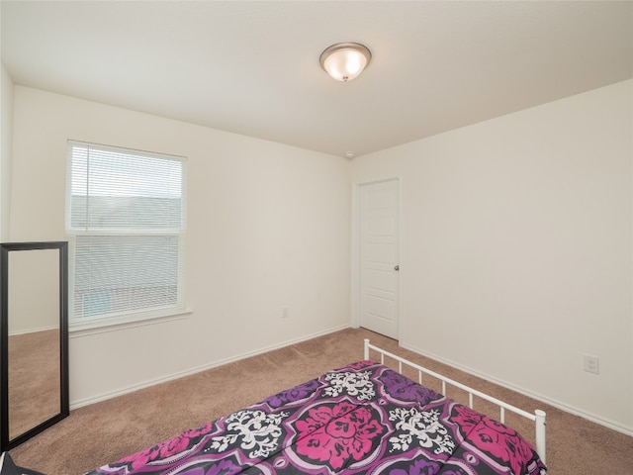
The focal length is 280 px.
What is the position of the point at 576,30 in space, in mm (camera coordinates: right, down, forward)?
(1394, -1112, 1506)

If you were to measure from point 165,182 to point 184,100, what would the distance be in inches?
31.4

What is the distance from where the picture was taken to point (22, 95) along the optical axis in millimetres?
2082

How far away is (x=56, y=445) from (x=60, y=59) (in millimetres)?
2490

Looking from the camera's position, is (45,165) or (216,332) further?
(216,332)

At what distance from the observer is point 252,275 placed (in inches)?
128

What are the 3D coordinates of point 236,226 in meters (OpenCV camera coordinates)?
(-0.88, -0.13, 3.11)

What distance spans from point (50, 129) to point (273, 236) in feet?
7.02

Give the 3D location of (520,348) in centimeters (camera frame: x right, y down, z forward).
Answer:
(181, 99, 249)

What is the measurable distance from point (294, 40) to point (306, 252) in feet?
8.19

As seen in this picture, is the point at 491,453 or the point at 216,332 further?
the point at 216,332

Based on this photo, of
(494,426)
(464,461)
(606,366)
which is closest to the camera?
(464,461)

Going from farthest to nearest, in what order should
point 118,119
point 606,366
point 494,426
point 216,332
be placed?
point 216,332, point 118,119, point 606,366, point 494,426

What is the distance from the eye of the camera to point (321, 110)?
250 centimetres

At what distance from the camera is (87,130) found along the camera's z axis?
7.62 feet

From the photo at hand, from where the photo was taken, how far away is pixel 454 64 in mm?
1819

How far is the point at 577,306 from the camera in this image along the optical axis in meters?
2.20

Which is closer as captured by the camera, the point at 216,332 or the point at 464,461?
the point at 464,461

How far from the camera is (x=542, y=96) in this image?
2211 mm

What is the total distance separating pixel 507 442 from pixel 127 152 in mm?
3230

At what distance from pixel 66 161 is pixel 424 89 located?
2.87m

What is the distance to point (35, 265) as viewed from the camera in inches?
79.0

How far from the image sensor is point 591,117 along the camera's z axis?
2113mm
